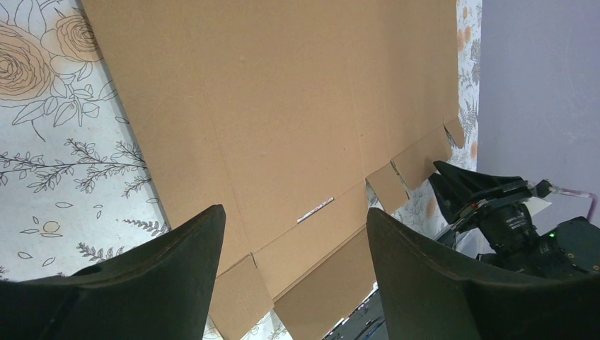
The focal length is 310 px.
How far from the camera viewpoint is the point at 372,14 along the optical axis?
364mm

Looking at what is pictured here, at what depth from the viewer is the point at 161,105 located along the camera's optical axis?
8.41 inches

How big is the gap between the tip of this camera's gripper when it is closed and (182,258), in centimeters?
6.4

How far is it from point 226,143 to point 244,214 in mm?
66

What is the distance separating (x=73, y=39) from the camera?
177mm

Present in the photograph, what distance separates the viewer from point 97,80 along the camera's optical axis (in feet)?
0.615

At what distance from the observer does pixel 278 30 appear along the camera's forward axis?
0.899ft

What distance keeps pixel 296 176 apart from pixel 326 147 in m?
0.052

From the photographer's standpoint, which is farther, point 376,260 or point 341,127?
point 341,127

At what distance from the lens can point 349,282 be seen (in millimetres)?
356

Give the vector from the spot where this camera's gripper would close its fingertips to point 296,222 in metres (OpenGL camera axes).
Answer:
(-0.004, -0.032, -0.169)

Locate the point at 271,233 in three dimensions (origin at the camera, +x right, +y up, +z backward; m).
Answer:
(-0.030, -0.059, -0.297)

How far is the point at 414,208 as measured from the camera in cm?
50.2

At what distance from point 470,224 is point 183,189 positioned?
391mm

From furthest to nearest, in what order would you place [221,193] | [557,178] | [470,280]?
[557,178] > [221,193] > [470,280]

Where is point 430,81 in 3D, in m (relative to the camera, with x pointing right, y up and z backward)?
(0.206, 0.147, -0.484)

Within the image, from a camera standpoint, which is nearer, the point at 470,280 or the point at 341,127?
the point at 470,280

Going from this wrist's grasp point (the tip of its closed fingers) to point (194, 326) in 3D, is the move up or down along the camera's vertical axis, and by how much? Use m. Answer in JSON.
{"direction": "down", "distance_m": 0.036}

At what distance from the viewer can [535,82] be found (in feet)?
2.047

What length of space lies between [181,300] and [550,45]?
779 mm

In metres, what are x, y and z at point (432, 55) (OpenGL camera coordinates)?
(0.208, 0.186, -0.479)

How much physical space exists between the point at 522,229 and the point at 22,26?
1.700ft

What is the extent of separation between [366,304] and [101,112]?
1.255 ft

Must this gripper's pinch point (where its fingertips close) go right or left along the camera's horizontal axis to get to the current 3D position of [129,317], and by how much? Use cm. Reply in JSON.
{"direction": "left", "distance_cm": 3.6}

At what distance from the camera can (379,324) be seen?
0.459 meters

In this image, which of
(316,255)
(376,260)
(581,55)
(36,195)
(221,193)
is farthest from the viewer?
(581,55)

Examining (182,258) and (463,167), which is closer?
(182,258)
